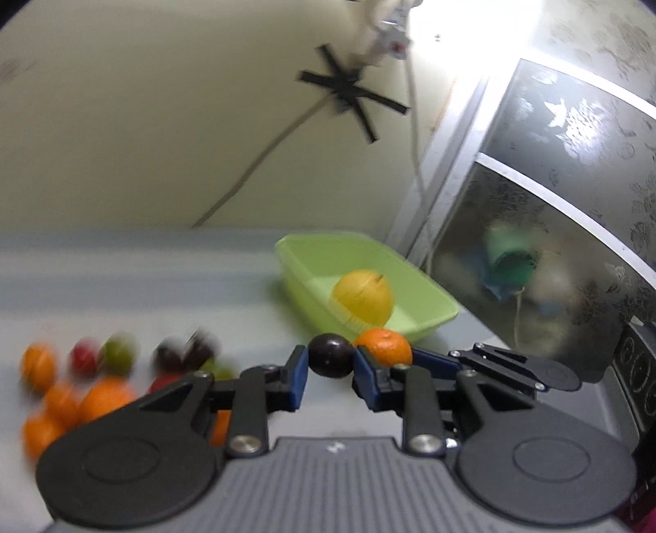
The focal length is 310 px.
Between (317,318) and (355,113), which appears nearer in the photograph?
(317,318)

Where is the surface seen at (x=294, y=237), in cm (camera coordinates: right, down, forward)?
(-4.8, -5.2, 35.1)

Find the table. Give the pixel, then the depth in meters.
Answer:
(123, 287), 0.254 meters

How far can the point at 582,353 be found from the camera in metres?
0.426

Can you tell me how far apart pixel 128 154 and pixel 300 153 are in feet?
0.857

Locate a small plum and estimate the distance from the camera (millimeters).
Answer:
(330, 360), 139 millimeters

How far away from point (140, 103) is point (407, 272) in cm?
41.4

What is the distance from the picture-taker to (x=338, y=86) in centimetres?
40.1

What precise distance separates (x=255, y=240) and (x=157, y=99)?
25.6 centimetres

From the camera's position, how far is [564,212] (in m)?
0.437

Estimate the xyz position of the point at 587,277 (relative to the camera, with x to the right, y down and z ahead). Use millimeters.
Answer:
(457, -8, 416)

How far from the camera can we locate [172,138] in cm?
32.5

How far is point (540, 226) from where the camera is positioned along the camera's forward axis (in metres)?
0.480

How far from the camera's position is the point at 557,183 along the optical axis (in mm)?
438

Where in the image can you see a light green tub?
[410, 324]

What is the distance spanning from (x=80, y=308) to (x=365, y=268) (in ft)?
1.192

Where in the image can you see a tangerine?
[383, 347]

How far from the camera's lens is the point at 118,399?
0.138 metres

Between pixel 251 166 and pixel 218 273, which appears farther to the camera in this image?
pixel 251 166

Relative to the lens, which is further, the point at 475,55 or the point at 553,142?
the point at 475,55

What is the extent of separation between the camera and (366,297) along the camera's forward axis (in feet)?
0.957
